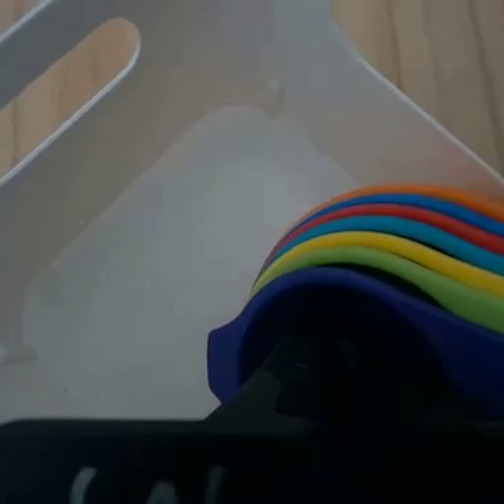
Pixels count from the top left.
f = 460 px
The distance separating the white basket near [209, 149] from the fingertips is 9.9 centimeters.
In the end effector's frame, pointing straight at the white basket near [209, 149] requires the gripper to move up.
